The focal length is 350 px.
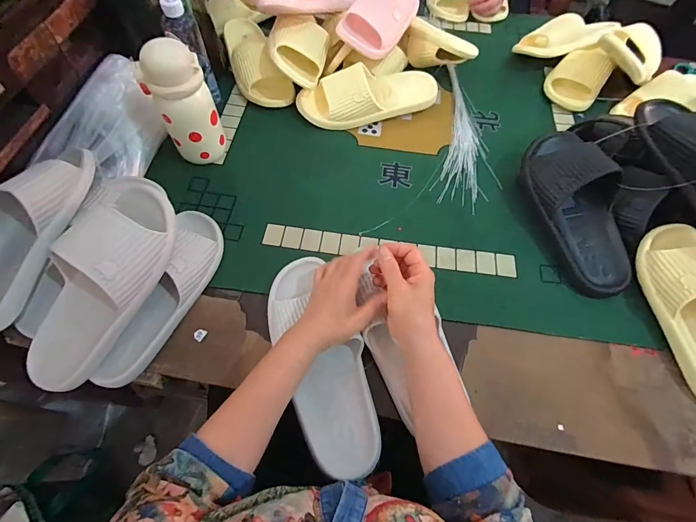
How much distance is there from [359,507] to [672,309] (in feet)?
1.59

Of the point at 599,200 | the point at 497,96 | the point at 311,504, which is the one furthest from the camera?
the point at 497,96

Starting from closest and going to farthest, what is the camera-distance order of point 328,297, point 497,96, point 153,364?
point 328,297, point 153,364, point 497,96

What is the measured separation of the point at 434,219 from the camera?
59.2 centimetres

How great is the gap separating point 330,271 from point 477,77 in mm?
607

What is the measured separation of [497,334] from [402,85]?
50.9 cm

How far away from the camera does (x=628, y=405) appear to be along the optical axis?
17.67 inches

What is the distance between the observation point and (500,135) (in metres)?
0.69

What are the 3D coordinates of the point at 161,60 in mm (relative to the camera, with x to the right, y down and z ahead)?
(-259, -278, 483)

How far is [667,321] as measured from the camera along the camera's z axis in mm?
474

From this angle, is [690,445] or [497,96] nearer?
[690,445]

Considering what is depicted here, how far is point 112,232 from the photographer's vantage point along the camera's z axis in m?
0.40

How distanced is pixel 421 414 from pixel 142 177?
0.57 meters

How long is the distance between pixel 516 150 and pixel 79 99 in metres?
0.75

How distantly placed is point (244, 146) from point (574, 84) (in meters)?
0.68

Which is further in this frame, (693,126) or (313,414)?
(693,126)

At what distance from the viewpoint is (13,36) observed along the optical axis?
425 mm

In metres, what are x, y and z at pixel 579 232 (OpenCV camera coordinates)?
(0.362, -0.044, 0.546)

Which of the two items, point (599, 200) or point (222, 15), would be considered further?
point (222, 15)

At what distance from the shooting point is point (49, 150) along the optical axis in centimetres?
51.9

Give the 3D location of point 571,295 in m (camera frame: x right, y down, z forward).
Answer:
(0.332, 0.052, 0.518)

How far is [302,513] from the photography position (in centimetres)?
28.1

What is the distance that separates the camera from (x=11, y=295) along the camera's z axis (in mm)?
419
